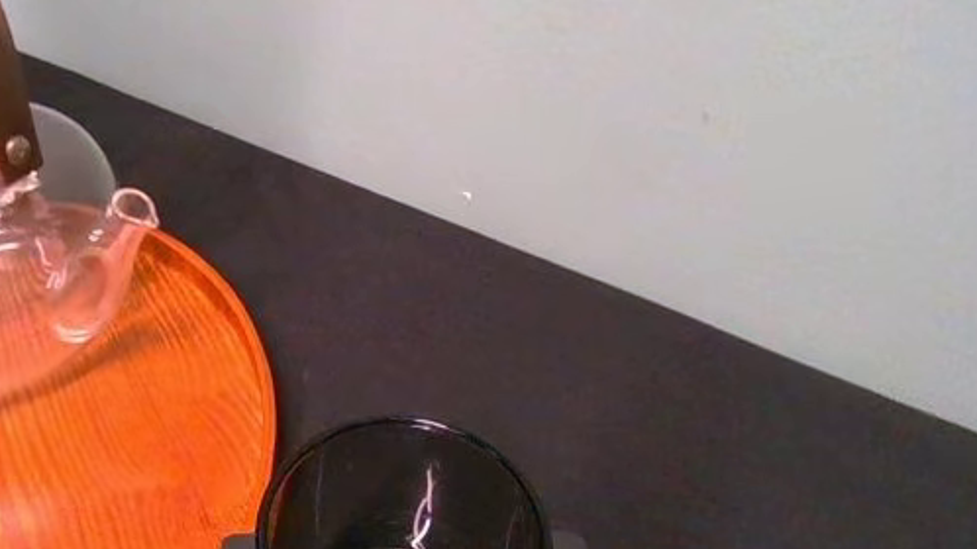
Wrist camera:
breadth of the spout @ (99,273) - 0.021 metres
